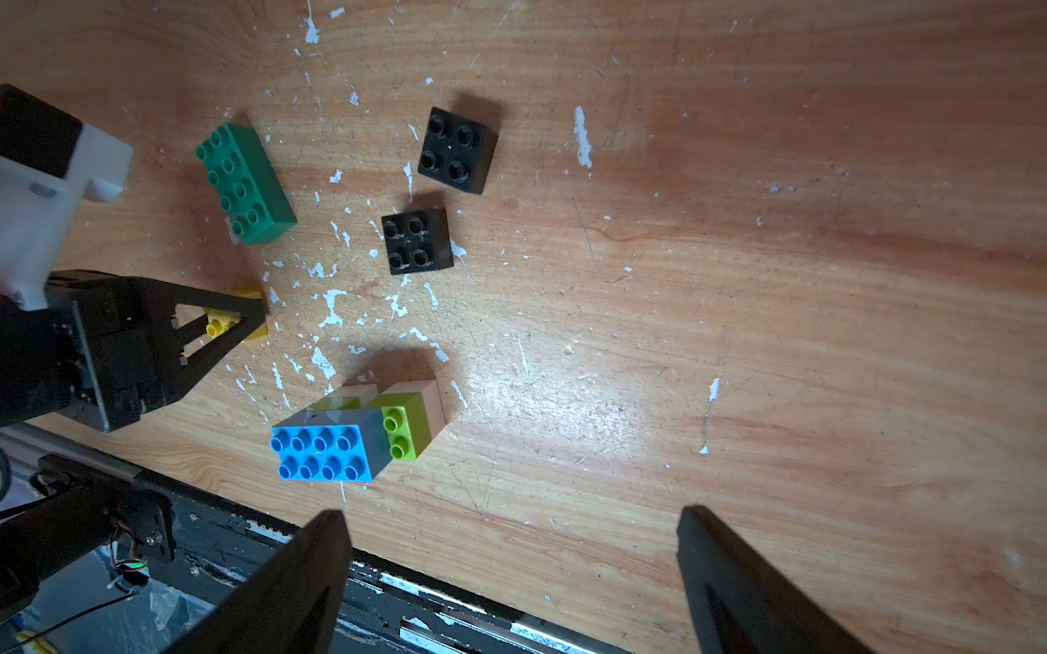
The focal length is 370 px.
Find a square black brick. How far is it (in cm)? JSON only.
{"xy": [459, 141], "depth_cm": 18.4}
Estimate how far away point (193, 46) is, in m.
0.245
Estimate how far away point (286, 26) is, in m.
0.223
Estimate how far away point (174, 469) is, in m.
0.353
